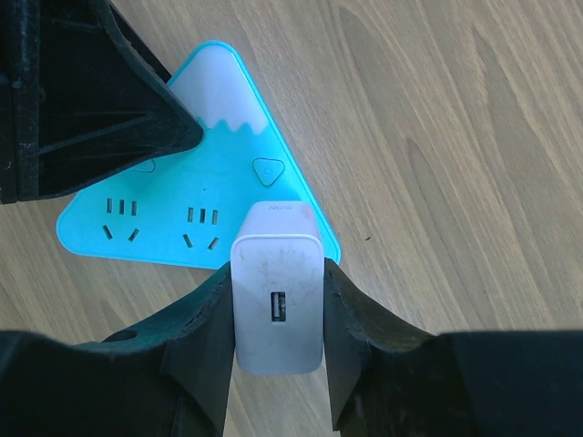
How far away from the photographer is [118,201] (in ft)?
0.60

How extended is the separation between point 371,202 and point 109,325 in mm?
177

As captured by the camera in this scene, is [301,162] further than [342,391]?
Yes

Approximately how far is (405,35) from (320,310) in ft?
0.65

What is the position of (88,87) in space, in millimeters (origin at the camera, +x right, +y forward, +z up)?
(-68, 118, 44)

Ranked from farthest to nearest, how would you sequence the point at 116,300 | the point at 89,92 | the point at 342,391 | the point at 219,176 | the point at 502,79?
the point at 502,79, the point at 116,300, the point at 219,176, the point at 89,92, the point at 342,391

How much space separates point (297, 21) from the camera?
229 millimetres

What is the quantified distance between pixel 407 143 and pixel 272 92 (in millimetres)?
92

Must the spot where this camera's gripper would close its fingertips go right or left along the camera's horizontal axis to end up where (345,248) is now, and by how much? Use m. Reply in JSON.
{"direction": "right", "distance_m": 0.038}

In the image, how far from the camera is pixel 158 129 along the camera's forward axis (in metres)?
0.15

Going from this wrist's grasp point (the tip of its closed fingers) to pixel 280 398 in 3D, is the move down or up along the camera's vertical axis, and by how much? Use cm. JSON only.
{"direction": "down", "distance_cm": 9.0}

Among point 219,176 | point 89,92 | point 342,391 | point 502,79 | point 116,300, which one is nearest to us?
point 342,391

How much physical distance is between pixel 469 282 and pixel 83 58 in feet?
0.77

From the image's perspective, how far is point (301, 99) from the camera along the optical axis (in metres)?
0.23

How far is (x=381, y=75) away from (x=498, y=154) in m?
0.09

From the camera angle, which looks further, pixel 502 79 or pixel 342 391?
pixel 502 79

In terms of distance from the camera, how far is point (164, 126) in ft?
0.51

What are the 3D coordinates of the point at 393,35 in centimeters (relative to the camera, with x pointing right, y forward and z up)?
(6.6, 23.3, 12.1)

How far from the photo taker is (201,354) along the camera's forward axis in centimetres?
8.2

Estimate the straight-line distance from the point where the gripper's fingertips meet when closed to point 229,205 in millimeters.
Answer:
55

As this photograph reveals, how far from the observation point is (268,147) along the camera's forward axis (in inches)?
7.25

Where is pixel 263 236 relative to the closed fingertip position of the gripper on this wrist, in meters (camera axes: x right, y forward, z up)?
(-0.005, -0.028, 0.014)

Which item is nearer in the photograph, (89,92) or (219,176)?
(89,92)

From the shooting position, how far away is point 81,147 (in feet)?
0.44

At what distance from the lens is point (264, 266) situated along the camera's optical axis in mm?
122

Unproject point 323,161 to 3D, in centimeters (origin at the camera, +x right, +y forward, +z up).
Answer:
(1.9, 22.7, 3.7)

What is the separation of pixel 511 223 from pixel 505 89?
8.9 centimetres
